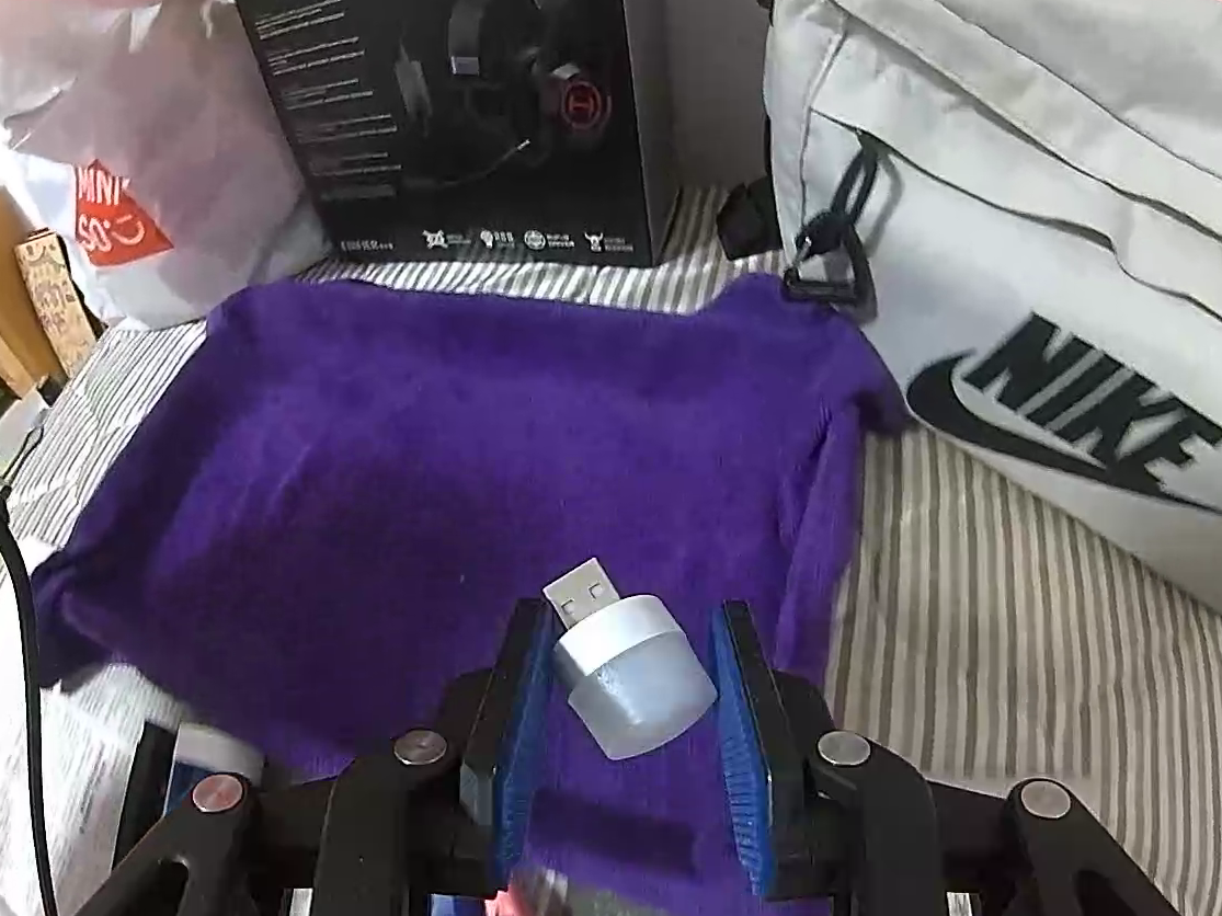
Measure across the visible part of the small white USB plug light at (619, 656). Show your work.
Real span ≈ 2.2 cm
Edge pixels: (566, 689), (677, 622)
Span in the image = √((677 - 566)² + (689 - 622)²) = 130 px
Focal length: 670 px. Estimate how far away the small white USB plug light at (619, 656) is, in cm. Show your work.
Depth = focal length · real span / span in the image = 670 · 2.2 / 130 = 11.3 cm
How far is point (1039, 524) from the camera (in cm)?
23.9
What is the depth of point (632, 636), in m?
0.105
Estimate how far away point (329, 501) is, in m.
0.281
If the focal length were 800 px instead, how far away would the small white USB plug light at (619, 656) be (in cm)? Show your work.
Depth = focal length · real span / span in the image = 800 · 2.2 / 130 = 13.5 cm
